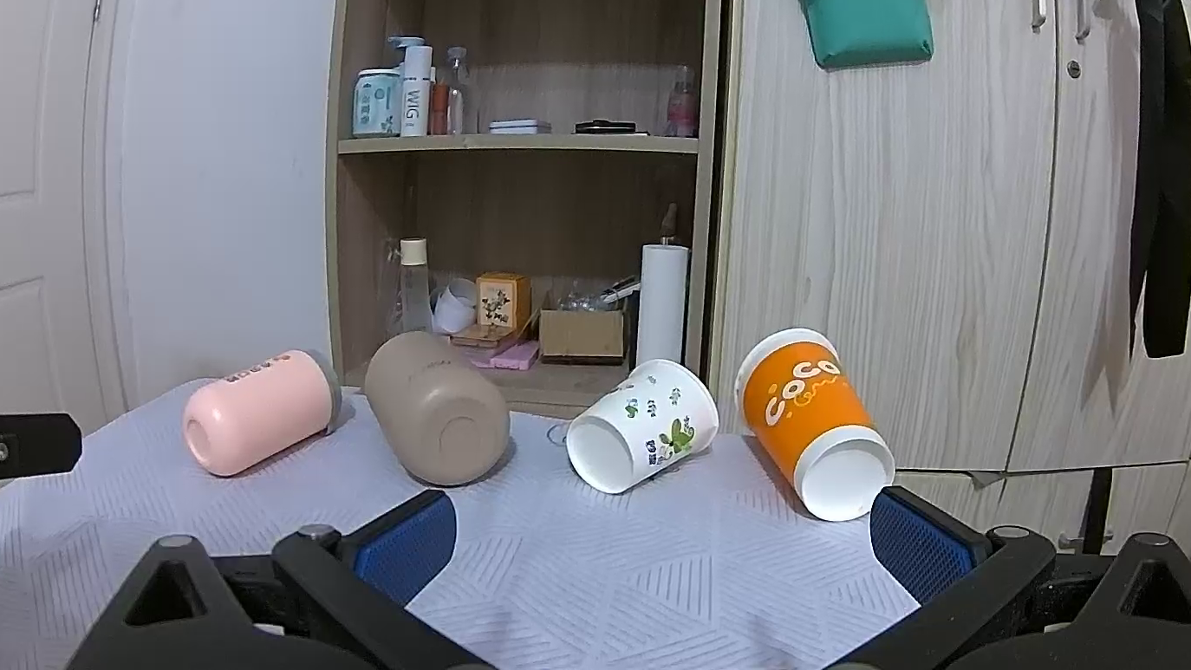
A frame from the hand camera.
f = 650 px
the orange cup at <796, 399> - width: 2.6 inches
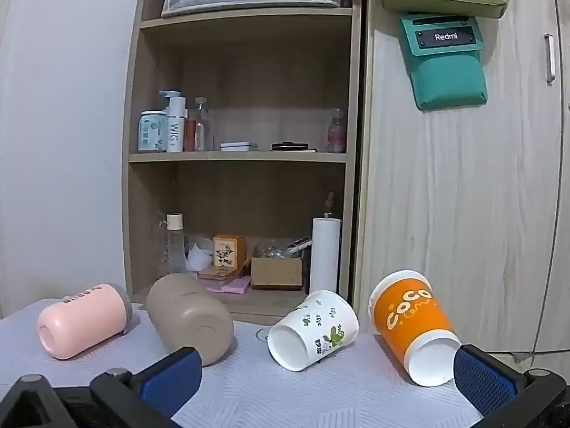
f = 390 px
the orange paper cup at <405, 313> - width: 2.6 inches
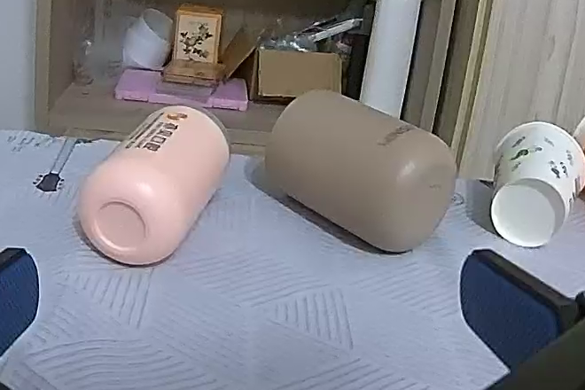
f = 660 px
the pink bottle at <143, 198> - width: 2.2 inches
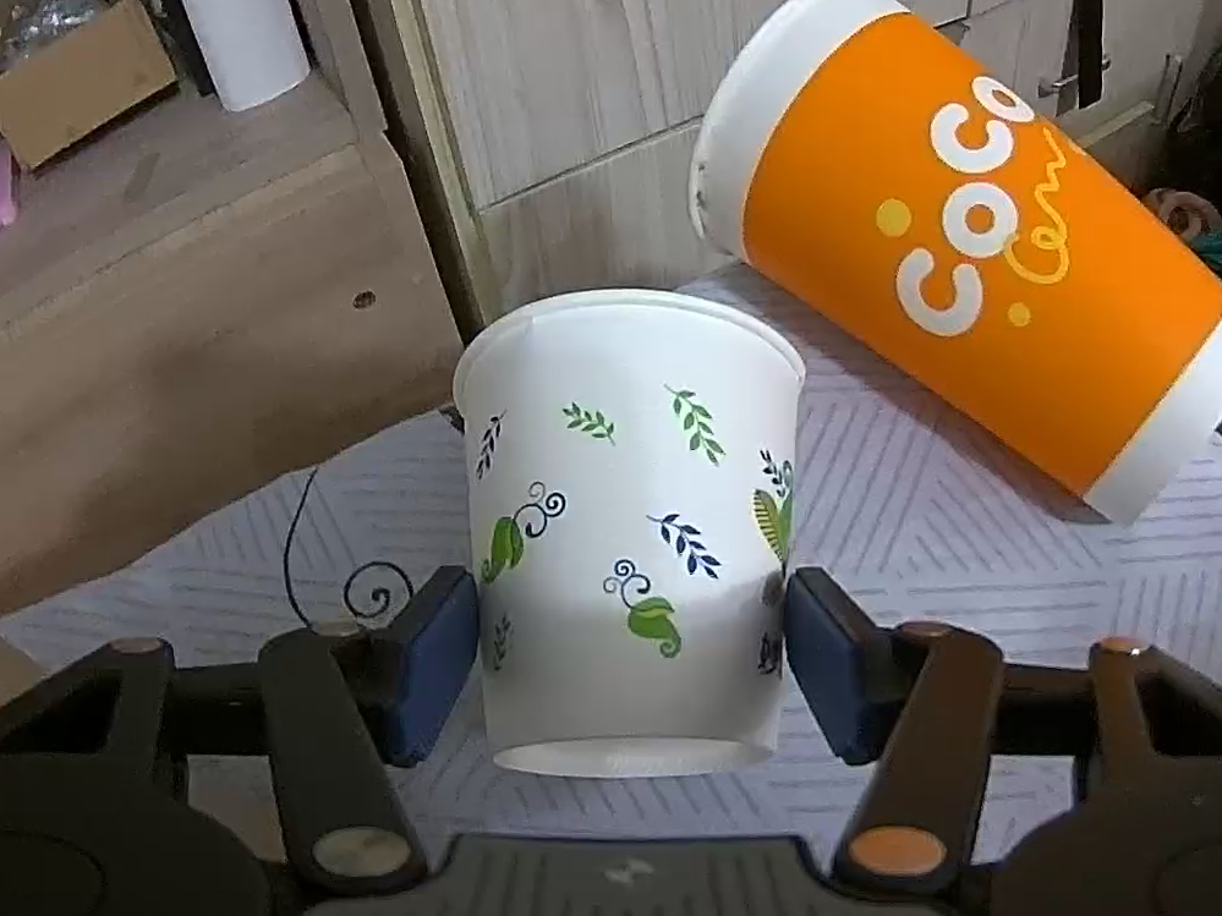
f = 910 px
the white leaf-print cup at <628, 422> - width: 2.2 inches
